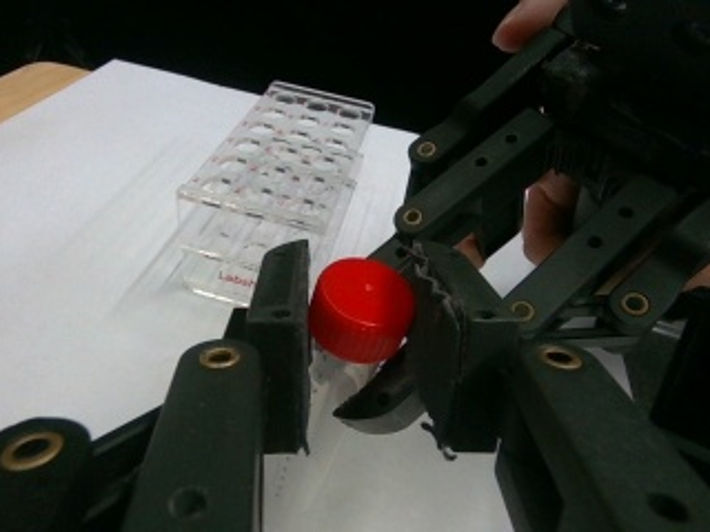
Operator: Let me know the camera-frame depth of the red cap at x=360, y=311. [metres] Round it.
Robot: 0.10m
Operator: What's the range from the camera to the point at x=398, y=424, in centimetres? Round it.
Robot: 12cm
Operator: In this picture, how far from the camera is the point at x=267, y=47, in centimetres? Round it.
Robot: 100cm
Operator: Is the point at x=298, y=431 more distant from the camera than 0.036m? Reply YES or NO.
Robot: YES
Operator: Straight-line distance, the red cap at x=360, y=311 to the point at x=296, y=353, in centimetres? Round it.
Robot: 3cm
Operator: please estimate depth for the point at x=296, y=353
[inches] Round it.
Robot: 3in
